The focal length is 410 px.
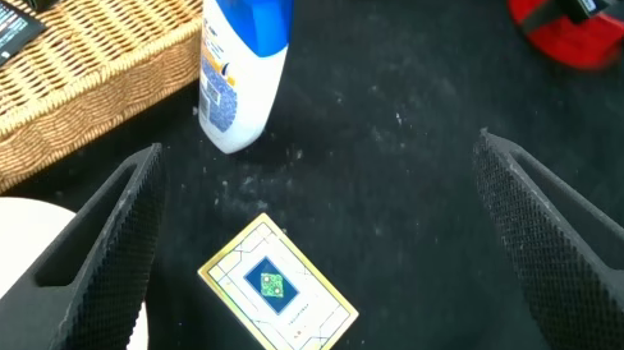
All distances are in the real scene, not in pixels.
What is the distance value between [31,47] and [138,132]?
4.17 inches

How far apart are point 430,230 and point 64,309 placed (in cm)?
31.0

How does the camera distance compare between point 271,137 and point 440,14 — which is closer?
point 271,137

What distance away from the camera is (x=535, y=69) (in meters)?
0.447

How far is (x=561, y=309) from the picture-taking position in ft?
0.288

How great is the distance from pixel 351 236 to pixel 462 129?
0.157 m

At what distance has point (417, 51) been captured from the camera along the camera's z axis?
1.357 feet

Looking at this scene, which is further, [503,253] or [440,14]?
[440,14]

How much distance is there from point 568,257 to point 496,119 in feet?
1.159

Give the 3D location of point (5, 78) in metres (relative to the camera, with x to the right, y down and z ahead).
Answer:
(-0.226, -0.071, 0.287)

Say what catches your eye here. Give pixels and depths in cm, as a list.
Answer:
- blue-capped bottle [243, 46]: 20.5 cm
- flat card box [276, 298]: 27.6 cm

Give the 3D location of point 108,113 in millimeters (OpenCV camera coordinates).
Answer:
(-146, -44, 285)

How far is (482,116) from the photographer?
1.323ft

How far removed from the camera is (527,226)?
0.098 meters

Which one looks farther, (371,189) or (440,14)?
(440,14)

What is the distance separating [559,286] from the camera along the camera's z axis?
0.088 m

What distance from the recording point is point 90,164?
0.950 ft

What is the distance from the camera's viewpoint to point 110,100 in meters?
0.274
